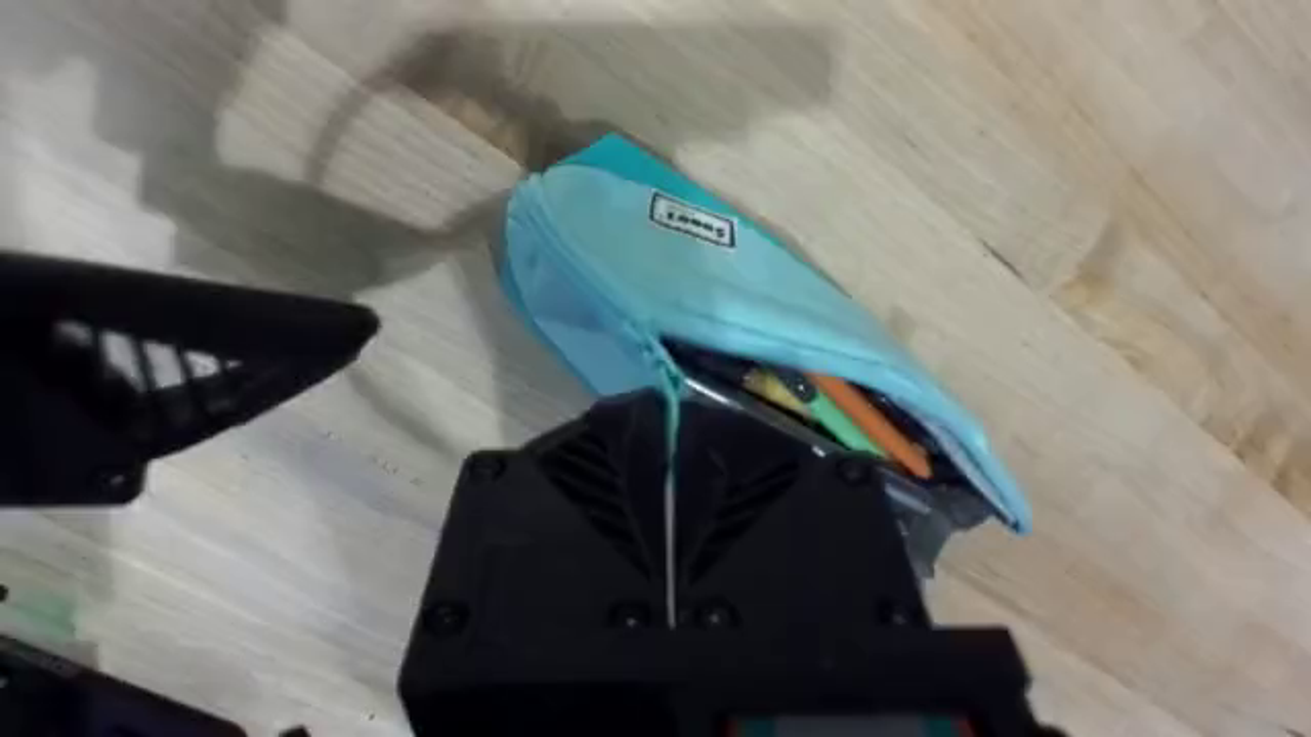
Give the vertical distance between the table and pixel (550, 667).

Its height is 9.0 inches.

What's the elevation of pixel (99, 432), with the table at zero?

Its height is 6.2 inches.

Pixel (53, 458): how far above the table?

Its height is 6.3 inches.

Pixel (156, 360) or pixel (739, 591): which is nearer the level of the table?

Pixel (156, 360) is lower.

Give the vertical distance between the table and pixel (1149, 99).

Its height is 0.0 inches.

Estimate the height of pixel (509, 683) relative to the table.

It's 9.0 inches up.

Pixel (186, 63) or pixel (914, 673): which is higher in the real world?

Pixel (914, 673) is higher.

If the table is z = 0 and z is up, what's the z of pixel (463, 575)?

Its height is 8.2 inches.

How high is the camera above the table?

The camera is at 12.1 inches.

